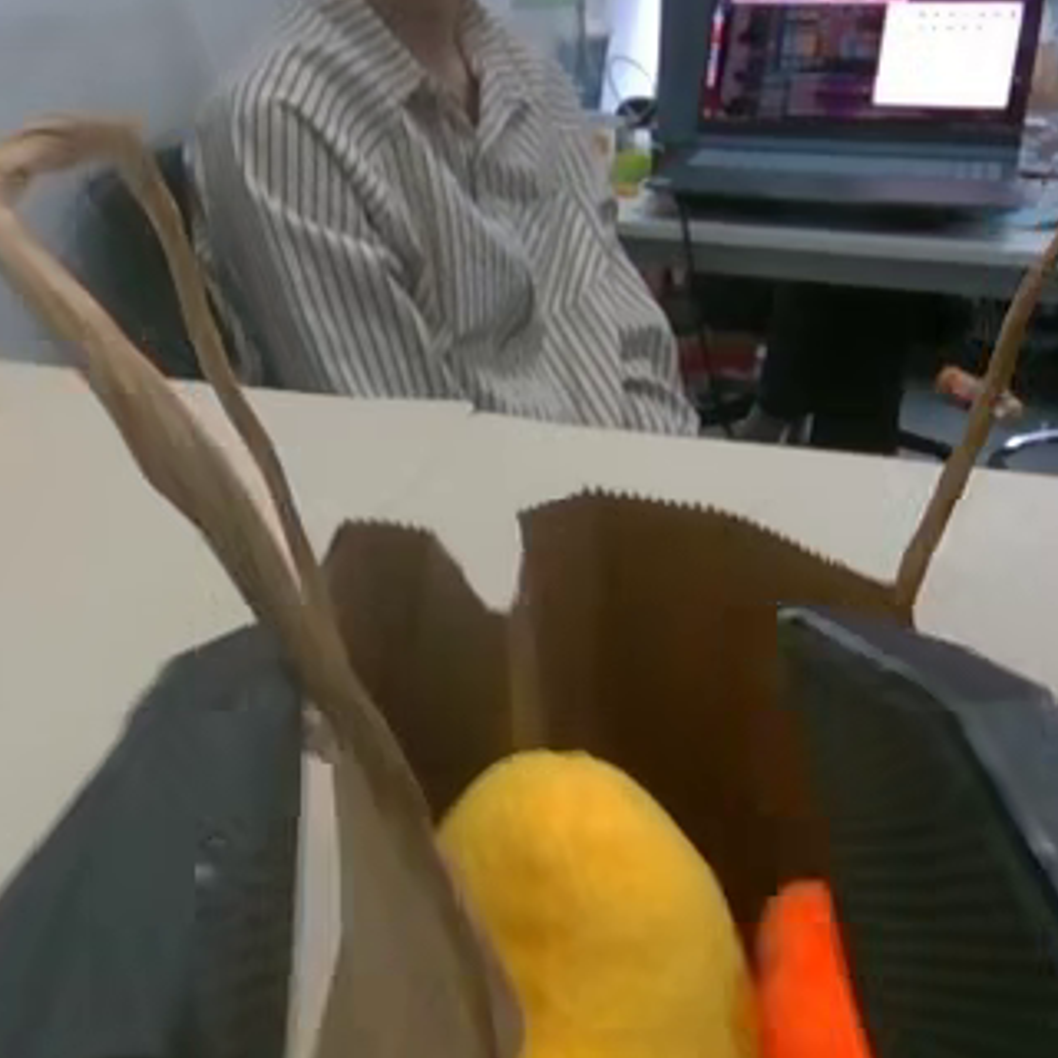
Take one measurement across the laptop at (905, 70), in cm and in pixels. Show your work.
Real size ≈ 33.6 cm
Edge pixels: (690, 62), (1030, 75)
Size in the image = √((1030 - 690)² + (75 - 62)²) = 340 px
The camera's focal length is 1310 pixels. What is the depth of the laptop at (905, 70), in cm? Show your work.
Distance from the camera = focal length × real size / size in the image = 1310 × 33.6 / 340 = 129.5 cm
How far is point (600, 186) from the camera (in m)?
1.17
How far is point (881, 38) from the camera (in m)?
1.30
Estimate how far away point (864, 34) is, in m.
1.30
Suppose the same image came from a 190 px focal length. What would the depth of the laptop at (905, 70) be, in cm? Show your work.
Distance from the camera = focal length × real size / size in the image = 190 × 33.6 / 340 = 18.8 cm
